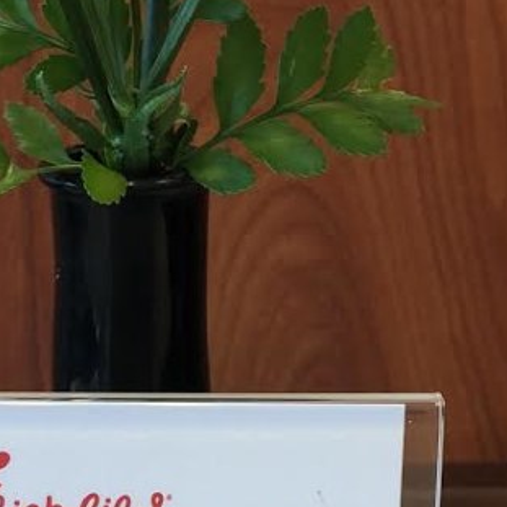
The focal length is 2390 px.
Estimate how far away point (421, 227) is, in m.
0.625
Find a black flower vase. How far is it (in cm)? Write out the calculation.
Position in the image: (129, 286)
Endpoints: (132, 178), (132, 390)
Apparent span = 390 - 178 = 212 px
Real span ≈ 4.3 cm
Depth = focal length · real span / apparent span = 2390 · 4.3 / 212 = 48.5 cm
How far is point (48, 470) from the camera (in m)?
0.463
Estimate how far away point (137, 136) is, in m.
0.475
